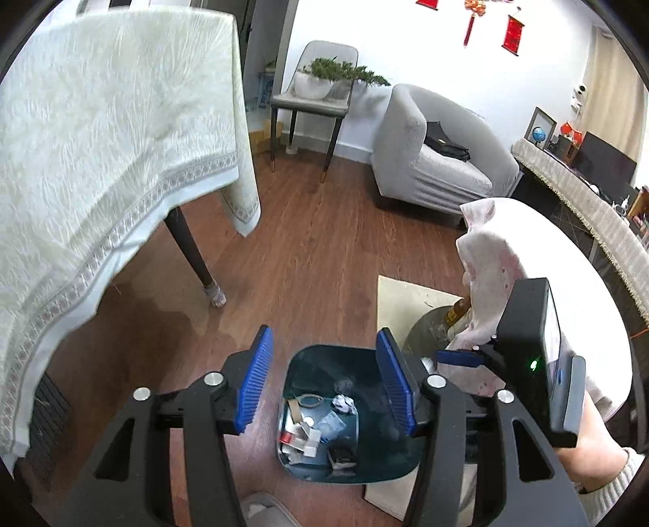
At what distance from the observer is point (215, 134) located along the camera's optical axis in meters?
0.30

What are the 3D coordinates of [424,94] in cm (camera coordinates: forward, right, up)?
(114.4, 61.6, 105.7)

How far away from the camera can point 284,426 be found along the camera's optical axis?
491 mm

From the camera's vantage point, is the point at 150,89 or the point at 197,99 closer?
the point at 150,89

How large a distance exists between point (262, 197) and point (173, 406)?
3.816ft

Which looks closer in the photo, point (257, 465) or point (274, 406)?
point (257, 465)

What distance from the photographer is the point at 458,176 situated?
1.01m

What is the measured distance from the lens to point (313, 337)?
2.310 ft

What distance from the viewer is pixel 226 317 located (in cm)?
68.9

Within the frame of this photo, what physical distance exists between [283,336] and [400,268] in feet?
1.78

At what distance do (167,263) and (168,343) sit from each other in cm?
31.7

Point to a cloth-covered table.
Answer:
(102, 141)

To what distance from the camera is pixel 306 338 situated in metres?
0.70

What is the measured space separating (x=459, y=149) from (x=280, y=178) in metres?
1.01

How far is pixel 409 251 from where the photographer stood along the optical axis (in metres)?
1.05

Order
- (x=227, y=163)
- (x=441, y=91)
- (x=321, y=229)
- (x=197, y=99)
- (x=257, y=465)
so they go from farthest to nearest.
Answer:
1. (x=441, y=91)
2. (x=321, y=229)
3. (x=257, y=465)
4. (x=227, y=163)
5. (x=197, y=99)

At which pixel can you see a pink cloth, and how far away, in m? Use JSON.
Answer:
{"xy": [487, 260], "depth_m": 0.307}

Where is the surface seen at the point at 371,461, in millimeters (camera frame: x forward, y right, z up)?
(423, 109, -426)

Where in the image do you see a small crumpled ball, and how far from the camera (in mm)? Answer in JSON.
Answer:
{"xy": [343, 403], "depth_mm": 540}

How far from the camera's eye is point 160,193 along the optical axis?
10.45 inches

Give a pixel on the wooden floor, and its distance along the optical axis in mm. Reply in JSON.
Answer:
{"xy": [316, 251], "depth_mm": 947}
